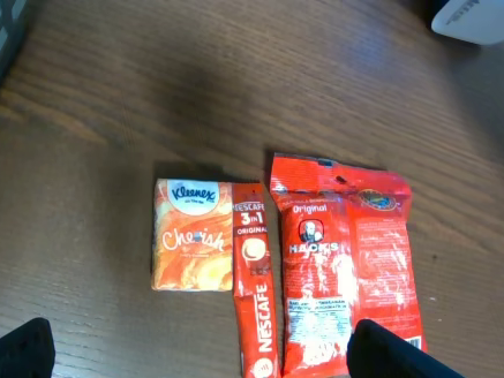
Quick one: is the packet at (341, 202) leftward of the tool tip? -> Nope
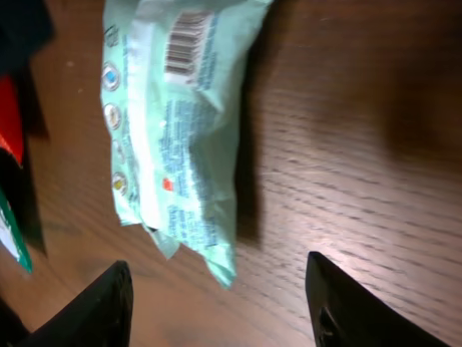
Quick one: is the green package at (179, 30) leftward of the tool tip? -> Yep
